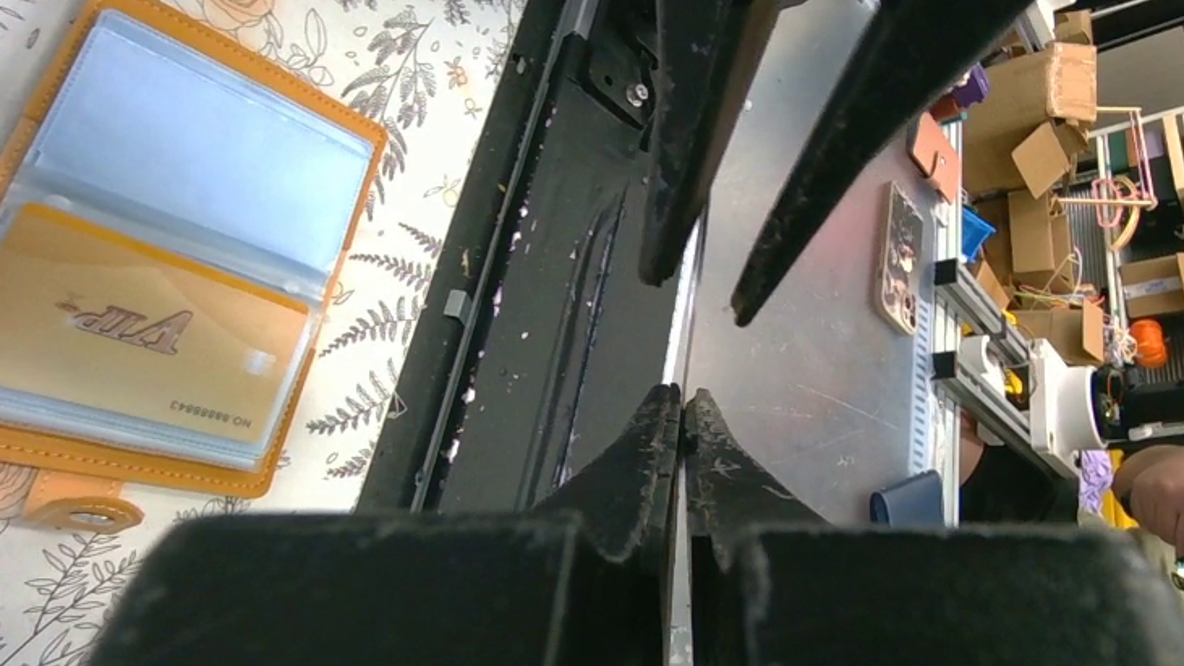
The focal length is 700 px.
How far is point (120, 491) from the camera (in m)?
0.222
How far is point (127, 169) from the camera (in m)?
0.228
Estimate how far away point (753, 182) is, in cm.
52.6
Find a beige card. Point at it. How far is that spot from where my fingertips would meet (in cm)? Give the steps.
Where the fingertips would meet: at (679, 401), depth ≈ 14.9 cm
Beige card: at (144, 337), depth ≈ 22.4 cm
Ahead = object depth - fingertip depth = 22.4 - 14.9 = 7.5 cm
Right of the fingertips ≈ -17.5 cm
Down from the fingertips ≈ -1.1 cm
Straight-line distance = sqrt(ahead^2 + right^2 + down^2) = sqrt(7.5^2 + (-17.5)^2 + (-1.1)^2) = 19.1 cm
